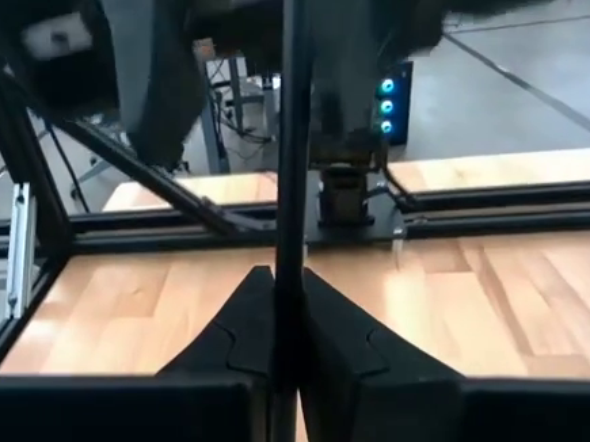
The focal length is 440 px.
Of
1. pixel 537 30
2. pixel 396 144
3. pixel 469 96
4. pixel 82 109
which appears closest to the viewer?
pixel 82 109

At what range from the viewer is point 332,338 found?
0.235 ft

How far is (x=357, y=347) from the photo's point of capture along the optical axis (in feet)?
0.222

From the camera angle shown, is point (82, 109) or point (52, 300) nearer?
point (82, 109)

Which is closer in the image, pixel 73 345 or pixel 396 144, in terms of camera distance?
pixel 73 345

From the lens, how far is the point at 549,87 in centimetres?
307.4

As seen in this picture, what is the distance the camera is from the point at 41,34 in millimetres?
142

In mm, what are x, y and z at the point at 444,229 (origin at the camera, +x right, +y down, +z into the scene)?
(165, 9, 514)

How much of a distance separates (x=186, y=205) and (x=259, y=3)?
36.8 centimetres

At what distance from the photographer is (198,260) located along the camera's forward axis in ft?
1.671

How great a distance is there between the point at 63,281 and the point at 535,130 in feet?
8.795

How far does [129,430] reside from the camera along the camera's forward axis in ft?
0.108

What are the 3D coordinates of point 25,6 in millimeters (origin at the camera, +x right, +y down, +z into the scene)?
(-90, -72, 135)

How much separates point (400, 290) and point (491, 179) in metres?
0.252

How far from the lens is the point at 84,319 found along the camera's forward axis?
1.446 ft

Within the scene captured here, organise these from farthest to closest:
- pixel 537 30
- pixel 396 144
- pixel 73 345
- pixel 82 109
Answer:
pixel 537 30, pixel 396 144, pixel 73 345, pixel 82 109

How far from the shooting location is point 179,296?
0.463 meters

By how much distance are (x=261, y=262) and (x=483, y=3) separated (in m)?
0.393

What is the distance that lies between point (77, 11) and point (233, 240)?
39.0 centimetres

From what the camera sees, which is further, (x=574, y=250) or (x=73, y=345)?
(x=574, y=250)

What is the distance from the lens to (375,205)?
531 millimetres

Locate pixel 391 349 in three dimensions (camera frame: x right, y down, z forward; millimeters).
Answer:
(14, 19, 68)

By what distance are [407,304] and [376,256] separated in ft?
0.250
